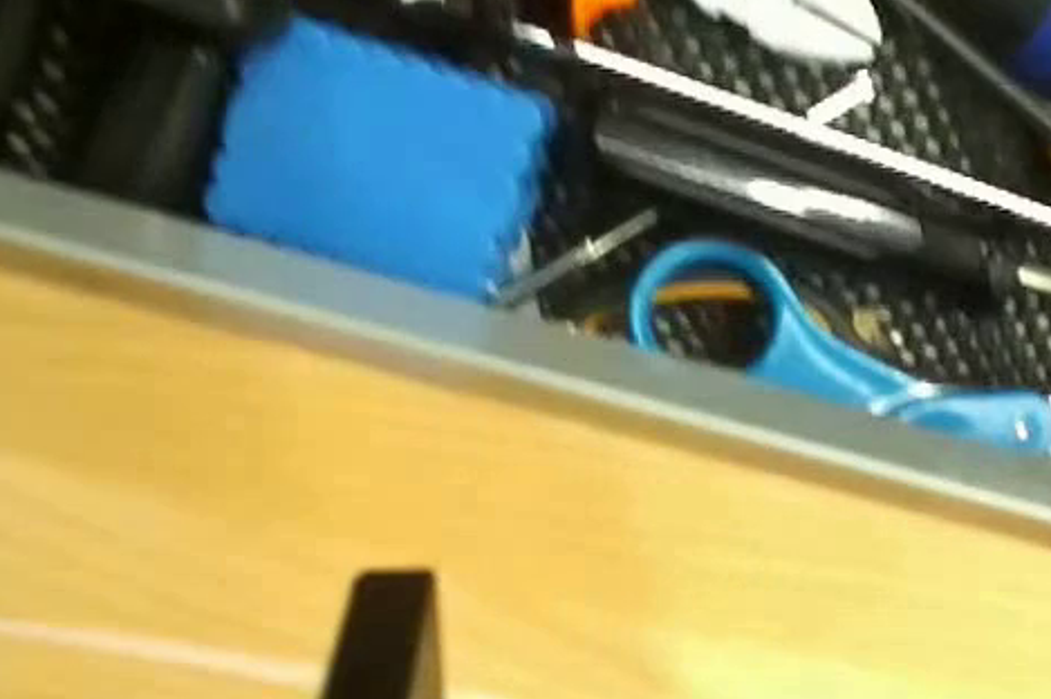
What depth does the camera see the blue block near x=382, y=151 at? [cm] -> 36.3 cm.
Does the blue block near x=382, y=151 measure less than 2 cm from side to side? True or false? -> False.
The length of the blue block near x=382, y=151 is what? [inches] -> 2.7 in.
